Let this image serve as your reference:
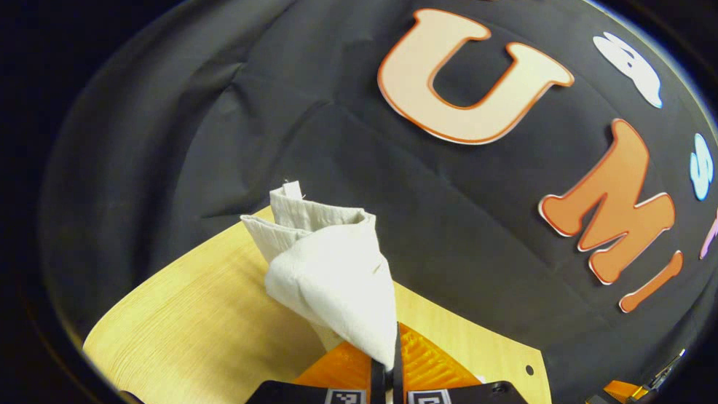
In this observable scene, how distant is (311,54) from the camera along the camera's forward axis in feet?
1.243

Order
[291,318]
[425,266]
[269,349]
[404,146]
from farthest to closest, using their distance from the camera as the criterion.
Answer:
[425,266] > [404,146] > [291,318] > [269,349]

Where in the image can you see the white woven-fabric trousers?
[330,272]

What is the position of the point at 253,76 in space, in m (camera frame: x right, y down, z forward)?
(-0.232, -0.307, 0.394)

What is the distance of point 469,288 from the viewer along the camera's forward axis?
511 mm

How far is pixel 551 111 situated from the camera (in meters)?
0.282

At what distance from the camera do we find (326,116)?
1.500 feet

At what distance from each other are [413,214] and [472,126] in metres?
0.245

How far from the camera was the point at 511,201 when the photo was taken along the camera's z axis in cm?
39.4

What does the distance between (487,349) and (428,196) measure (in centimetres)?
54.3

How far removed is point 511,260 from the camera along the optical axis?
0.424 meters

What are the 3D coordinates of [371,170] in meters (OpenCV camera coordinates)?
(0.024, -0.076, 0.490)

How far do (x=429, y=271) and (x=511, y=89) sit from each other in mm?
500

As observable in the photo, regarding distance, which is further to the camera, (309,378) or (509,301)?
(509,301)

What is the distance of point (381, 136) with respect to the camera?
45.2cm

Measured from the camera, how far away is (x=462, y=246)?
47.6 cm

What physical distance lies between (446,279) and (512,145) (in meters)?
0.394

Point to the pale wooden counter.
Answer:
(199, 345)

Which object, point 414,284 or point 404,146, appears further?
point 414,284
